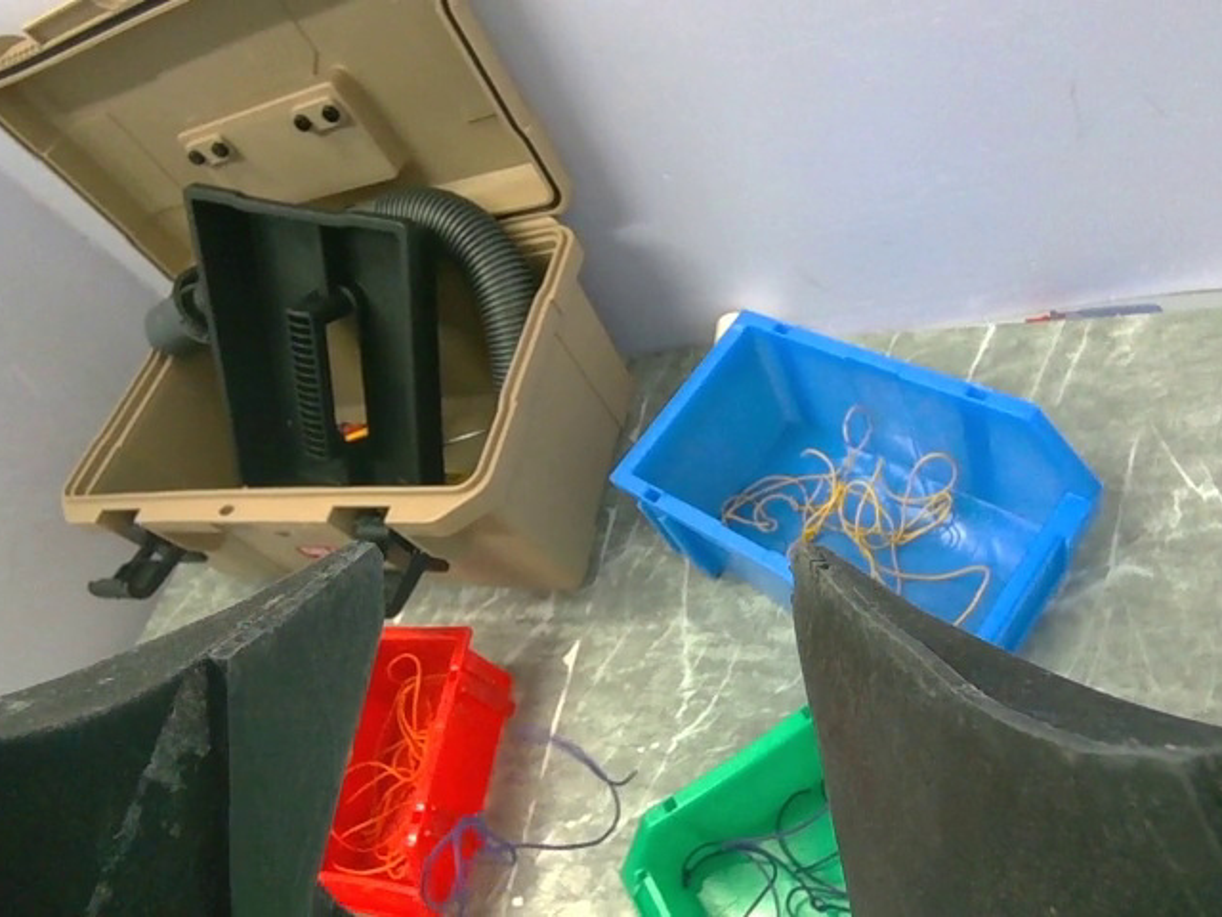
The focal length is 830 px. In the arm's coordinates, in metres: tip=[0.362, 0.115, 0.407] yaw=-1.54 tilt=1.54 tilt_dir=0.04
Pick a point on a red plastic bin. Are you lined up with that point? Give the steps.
Red plastic bin: at (466, 705)
Spot straight below the gripper: (918, 916)
Gap right in the image ≈ -0.257 m
Gap up in the image ≈ 0.133 m
Image right, in the arm's axes = (cos(yaw), sin(yaw)) = (cos(-1.54), sin(-1.54)) = (0.031, -1.000)
Image up, in the arm's axes = (-sin(yaw), cos(yaw)) = (1.000, 0.031)
Move = gap right × image right + gap up × image up = -0.257 × (0.031, -1.000) + 0.133 × (1.000, 0.031) = (0.125, 0.261) m
Target = tip + move = (0.362, 0.115) + (0.125, 0.261) = (0.487, 0.376) m
Distance to move = √(0.125² + 0.261²) = 0.289 m
Lined up (within 0.02 m)? 0.289 ≥ 0.02, so no
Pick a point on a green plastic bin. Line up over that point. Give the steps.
Green plastic bin: at (726, 807)
Spot straight below the gripper: (918, 916)
Gap right in the image ≈ -0.083 m
Gap up in the image ≈ 0.052 m
Image right, in the arm's axes = (cos(yaw), sin(yaw)) = (cos(-1.54), sin(-1.54)) = (0.031, -1.000)
Image up, in the arm's axes = (-sin(yaw), cos(yaw)) = (1.000, 0.031)
Move = gap right × image right + gap up × image up = -0.083 × (0.031, -1.000) + 0.052 × (1.000, 0.031) = (0.049, 0.085) m
Target = tip + move = (0.362, 0.115) + (0.049, 0.085) = (0.411, 0.200) m
Distance to move = √(0.049² + 0.085²) = 0.098 m
Lined up to begin with (within 0.02 m)? 0.098 ≥ 0.02, so no
